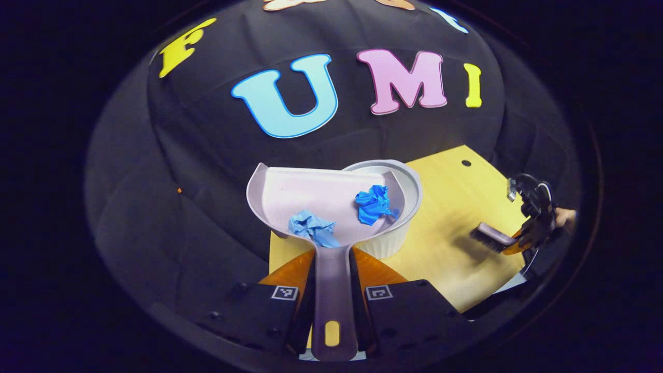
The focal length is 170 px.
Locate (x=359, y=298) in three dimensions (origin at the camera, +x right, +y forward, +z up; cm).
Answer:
(1.5, 7.0, -6.7)

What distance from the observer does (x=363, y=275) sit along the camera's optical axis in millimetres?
92

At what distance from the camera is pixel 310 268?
105mm

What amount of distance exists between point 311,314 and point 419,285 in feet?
0.201

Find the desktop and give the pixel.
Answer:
(456, 228)

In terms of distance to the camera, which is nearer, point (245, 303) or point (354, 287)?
point (245, 303)

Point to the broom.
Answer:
[492,238]

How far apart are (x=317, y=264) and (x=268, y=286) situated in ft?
0.158

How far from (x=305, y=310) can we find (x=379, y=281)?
4.9cm

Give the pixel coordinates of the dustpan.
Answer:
(311, 199)

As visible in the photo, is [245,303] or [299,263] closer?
[245,303]

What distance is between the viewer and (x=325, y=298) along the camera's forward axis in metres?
0.089

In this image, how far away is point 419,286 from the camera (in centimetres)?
6.7

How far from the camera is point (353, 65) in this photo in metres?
0.283

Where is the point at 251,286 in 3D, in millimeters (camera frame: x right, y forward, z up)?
(-44, 70, -61)

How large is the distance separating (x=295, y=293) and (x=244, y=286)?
0.030 m

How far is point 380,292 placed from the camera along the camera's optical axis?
0.223 feet

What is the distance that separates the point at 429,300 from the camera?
5.3cm

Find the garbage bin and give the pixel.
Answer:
(401,207)

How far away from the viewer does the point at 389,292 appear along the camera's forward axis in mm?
67

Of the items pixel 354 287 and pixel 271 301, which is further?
pixel 354 287
